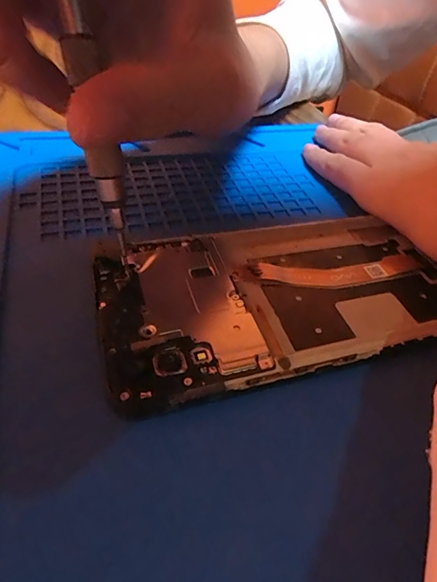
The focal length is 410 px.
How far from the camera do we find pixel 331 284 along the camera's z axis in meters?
0.15

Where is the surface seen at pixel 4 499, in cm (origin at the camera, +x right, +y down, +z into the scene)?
(-4.4, 4.4, 9.0)

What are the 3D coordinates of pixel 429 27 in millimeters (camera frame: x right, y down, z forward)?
(145, -179, 275)

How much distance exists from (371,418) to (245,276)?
0.214 ft

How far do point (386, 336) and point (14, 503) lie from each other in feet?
0.34

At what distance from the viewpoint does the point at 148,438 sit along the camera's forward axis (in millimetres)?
103

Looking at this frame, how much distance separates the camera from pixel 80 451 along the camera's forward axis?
0.10 m

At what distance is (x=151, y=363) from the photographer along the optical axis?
11.3 centimetres

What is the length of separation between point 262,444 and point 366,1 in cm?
31.8

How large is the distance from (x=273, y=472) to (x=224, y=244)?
0.286 feet

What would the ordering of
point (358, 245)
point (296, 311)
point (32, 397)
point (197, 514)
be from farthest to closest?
point (358, 245)
point (296, 311)
point (32, 397)
point (197, 514)

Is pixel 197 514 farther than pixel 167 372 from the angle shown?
No

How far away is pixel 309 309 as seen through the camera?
13.7 cm

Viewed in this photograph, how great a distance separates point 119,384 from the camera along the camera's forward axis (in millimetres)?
108

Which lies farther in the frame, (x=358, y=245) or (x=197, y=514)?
(x=358, y=245)

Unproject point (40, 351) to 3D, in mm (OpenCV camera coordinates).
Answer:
(-50, 18, 123)

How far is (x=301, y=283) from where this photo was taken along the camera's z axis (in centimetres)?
14.5

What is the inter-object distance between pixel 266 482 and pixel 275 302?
0.199 ft

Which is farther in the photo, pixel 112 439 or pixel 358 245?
pixel 358 245

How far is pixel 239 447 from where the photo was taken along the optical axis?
0.340 feet

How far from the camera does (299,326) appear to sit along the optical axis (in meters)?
0.13

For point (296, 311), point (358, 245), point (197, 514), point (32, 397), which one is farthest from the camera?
point (358, 245)

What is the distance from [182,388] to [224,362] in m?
0.01
